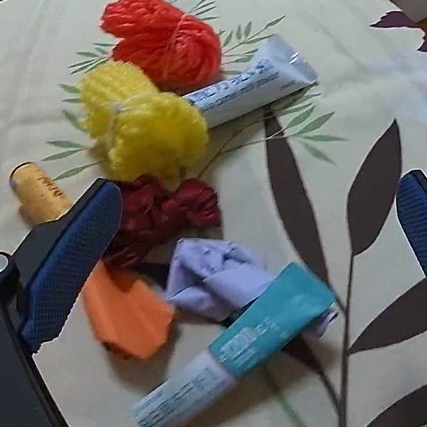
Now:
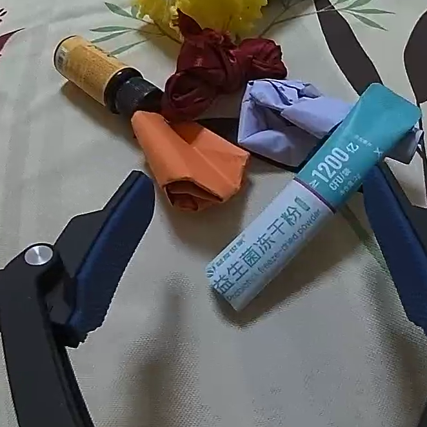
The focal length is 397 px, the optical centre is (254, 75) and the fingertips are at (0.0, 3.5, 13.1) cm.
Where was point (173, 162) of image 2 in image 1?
[103, 323]
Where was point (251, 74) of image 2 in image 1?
[184, 226]
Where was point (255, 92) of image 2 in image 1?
[182, 253]
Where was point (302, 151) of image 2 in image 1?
[223, 312]
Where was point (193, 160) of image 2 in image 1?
[122, 318]
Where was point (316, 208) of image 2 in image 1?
[222, 378]
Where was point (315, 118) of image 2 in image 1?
[234, 290]
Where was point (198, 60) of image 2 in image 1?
[129, 223]
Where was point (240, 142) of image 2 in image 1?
[168, 299]
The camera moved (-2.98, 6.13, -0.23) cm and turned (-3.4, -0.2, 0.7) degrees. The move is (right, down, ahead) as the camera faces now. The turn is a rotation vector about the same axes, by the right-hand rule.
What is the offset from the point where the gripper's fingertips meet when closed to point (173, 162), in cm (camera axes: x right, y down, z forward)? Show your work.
In image 1: (103, 323)
Lens distortion: too large to triangulate
Depth by eye ≈ 13.6 cm
Right of the camera ≈ -2.9 cm
Down from the camera ≈ 3.1 cm
From the fingertips = (right, down, depth) - fingertips = (-2.9, 3.1, 13.6) - (0.0, 3.5, 13.1) = (-2.9, -0.4, 0.5) cm
If I closed now, would that point be between the fingertips? maybe
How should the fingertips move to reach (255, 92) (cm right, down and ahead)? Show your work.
In image 1: (182, 253)
Lens distortion: too large to triangulate
Depth by eye ≈ 16.2 cm
Right of the camera = (x - centre x) * depth / focal length = (255 - 254) * 16.2 / 397 = 0.0 cm
Down from the camera = (y - centre y) * depth / focal length = (92 - 75) * 16.2 / 397 = 0.7 cm
From the fingertips = (right, down, depth) - fingertips = (0.0, 0.7, 16.2) - (0.0, 3.5, 13.1) = (0.0, -2.8, 3.1) cm
If I closed now, would that point be between the fingertips? no
